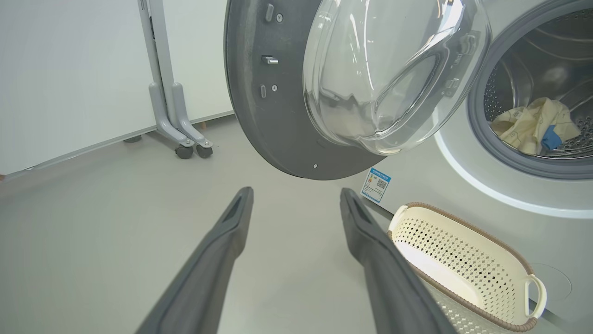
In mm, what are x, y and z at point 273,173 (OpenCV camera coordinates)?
(-87, 36, 843)

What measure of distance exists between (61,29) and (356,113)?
0.836m

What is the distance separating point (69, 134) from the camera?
69.3cm

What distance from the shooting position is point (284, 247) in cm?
59.1

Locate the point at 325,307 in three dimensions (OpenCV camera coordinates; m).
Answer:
(0.063, 0.307, 0.478)

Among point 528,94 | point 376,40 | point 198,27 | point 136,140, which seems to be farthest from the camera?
point 136,140

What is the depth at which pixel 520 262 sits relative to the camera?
45.5 cm

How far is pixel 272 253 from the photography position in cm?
57.2

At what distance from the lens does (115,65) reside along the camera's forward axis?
694 mm

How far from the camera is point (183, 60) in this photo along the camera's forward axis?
0.819 meters

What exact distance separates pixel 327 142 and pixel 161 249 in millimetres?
493

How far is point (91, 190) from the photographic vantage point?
0.685 m

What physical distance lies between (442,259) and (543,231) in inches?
8.70

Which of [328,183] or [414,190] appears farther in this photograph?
[328,183]

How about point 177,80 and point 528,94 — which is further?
point 177,80

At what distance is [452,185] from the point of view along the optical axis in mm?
538

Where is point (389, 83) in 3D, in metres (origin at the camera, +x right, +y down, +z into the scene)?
(0.120, -0.104, 0.288)

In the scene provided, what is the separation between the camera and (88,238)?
548mm

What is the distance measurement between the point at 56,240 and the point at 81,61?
0.503m

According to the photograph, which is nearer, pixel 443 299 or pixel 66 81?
pixel 443 299

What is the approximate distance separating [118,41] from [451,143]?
98.9 centimetres

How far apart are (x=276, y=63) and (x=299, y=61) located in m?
0.030

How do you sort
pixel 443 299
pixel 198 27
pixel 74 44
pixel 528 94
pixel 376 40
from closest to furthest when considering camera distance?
1. pixel 376 40
2. pixel 443 299
3. pixel 528 94
4. pixel 74 44
5. pixel 198 27
